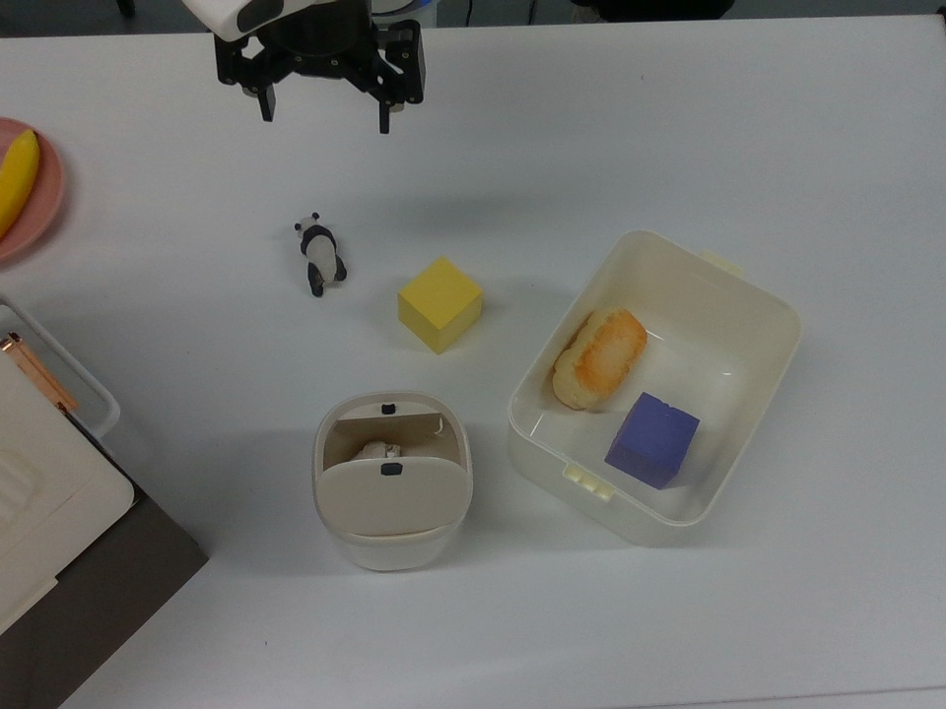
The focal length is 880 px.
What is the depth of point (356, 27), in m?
0.58
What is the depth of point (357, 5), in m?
0.56
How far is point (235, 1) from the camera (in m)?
0.50
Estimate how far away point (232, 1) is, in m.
0.50
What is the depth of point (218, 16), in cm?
49.8
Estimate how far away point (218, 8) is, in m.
0.50
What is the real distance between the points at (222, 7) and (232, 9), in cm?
0.6
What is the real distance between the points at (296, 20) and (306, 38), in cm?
1.7
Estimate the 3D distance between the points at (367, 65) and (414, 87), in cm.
4.0
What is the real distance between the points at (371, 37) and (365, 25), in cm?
2.2
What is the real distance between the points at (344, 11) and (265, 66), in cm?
10.8
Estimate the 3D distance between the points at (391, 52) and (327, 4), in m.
0.08
